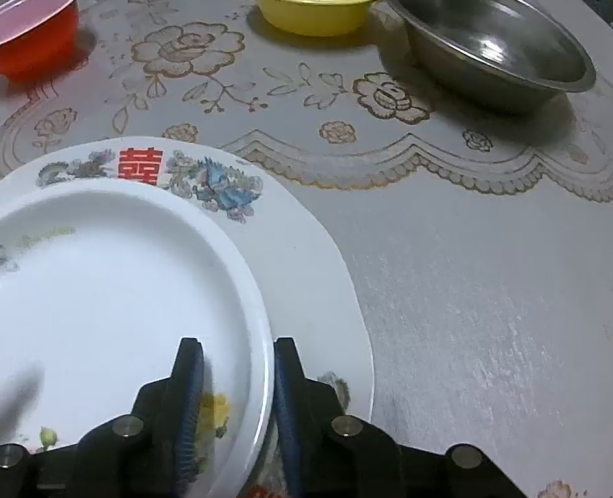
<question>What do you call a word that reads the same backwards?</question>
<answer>a palindrome</answer>
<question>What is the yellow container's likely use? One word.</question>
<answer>holding</answer>
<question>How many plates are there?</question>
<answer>two plates</answer>
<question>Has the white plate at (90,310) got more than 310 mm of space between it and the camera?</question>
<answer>Nope</answer>
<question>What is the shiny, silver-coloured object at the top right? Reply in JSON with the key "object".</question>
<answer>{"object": "metal bowl"}</answer>
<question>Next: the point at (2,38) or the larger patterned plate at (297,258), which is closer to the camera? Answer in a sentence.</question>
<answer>For the point at (2,38) versus the larger patterned plate at (297,258), closer to the camera is the larger patterned plate at (297,258).</answer>
